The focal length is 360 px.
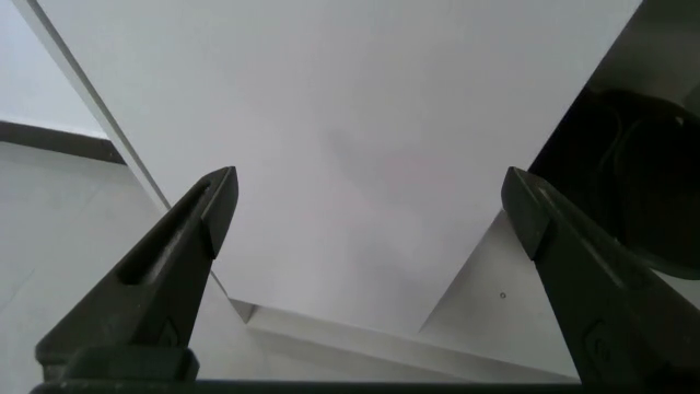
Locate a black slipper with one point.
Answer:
[645, 164]

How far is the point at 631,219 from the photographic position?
0.313 metres

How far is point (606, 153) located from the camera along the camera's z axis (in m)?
0.334

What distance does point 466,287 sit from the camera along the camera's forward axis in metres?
0.485

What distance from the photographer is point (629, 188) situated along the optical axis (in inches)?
12.58

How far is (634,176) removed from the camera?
1.072 ft

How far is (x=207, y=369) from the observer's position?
0.551m
